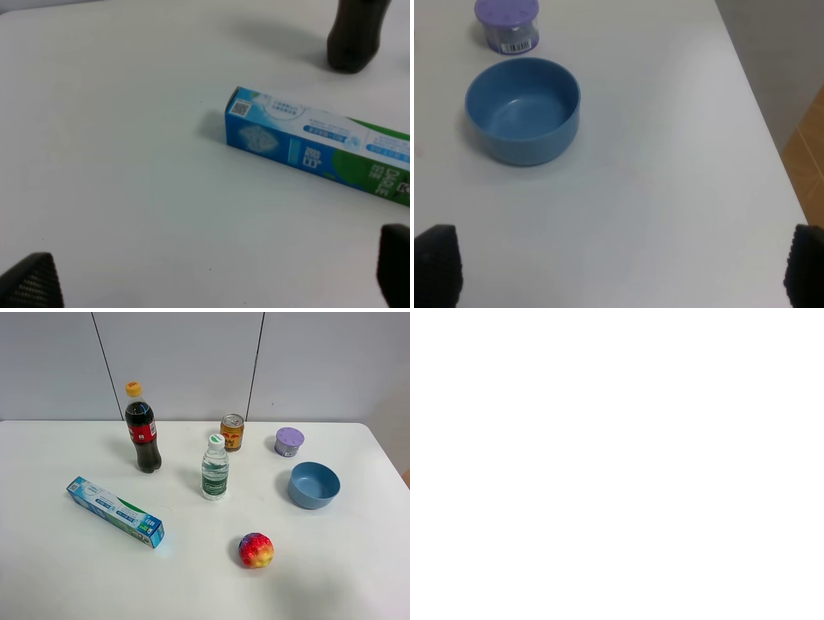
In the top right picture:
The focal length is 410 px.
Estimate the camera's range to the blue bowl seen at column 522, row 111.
I'd say 47.4 cm.
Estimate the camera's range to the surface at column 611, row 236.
I'd say 39.1 cm.
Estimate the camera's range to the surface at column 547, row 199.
I'd say 41.3 cm.
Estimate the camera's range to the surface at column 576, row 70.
I'd say 52.7 cm.
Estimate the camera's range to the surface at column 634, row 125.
I'd say 47.6 cm.
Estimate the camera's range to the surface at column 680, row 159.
I'd say 44.9 cm.
